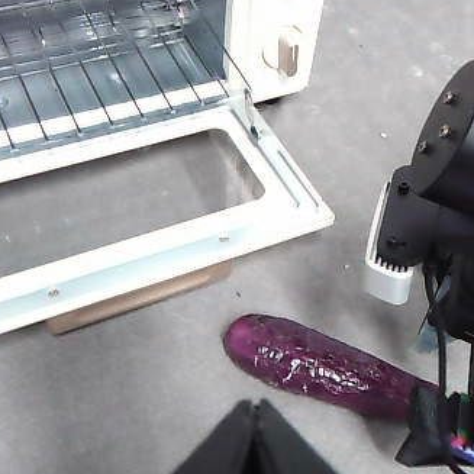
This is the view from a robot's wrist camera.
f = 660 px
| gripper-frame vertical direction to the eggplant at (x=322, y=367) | down |
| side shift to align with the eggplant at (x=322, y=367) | right: 4.5 cm |
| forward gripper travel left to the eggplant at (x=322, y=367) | 28.6 cm |
